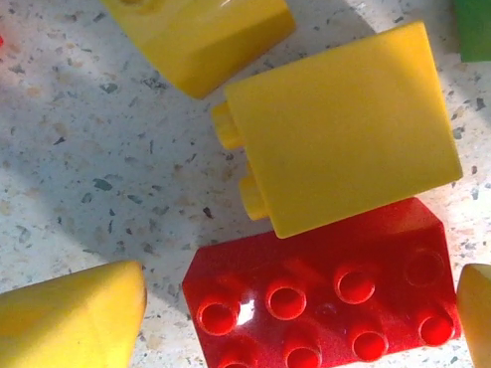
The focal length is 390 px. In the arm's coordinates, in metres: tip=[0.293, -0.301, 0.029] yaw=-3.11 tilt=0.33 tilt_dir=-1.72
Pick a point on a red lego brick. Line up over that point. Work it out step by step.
Red lego brick: pixel (357, 288)
Spot straight below the gripper: (299, 283)
Gap right in the image: about 0.013 m
Gap up in the image: about 0.001 m
Image right, in the arm's axes = (cos(yaw), sin(yaw)) = (cos(-3.11), sin(-3.11)) = (-1.000, -0.032)
Image up, in the arm's axes = (-sin(yaw), cos(yaw)) = (0.032, -1.000)
Move = gap right * image right + gap up * image up = 0.013 * (-1.000, -0.032) + 0.001 * (0.032, -1.000) = (-0.013, -0.001) m
Target = tip + move = (0.293, -0.301) + (-0.013, -0.001) = (0.280, -0.302) m
Distance to move = sqrt((-0.013)^2 + (-0.001)^2) = 0.013 m
Lined up before the move (within 0.02 m)? 0.013 < 0.02, so yes
